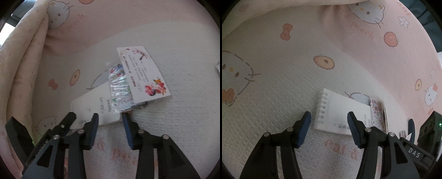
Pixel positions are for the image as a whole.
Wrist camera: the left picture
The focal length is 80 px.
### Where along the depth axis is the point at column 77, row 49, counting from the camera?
About 29.5cm.

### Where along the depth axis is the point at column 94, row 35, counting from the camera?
About 23.4cm.

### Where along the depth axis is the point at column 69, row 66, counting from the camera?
About 29.5cm.

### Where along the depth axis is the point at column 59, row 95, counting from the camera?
About 26.1cm.

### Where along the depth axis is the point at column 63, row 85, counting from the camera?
About 26.5cm.

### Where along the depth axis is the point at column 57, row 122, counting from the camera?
About 21.2cm.

